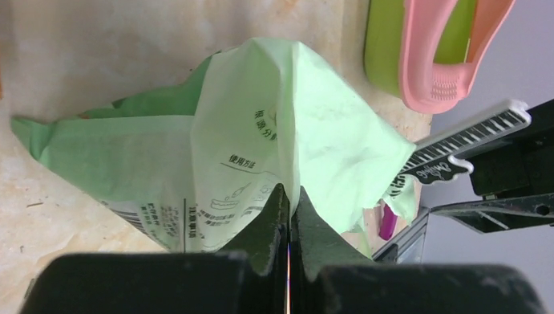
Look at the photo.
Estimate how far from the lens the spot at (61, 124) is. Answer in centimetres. 22.7
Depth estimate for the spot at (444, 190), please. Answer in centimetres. 90.5
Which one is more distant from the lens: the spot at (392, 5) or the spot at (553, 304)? spot at (553, 304)
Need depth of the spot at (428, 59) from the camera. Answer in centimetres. 43.9
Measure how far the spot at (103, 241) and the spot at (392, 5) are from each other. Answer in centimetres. 43.9
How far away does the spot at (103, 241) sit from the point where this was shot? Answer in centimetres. 28.3
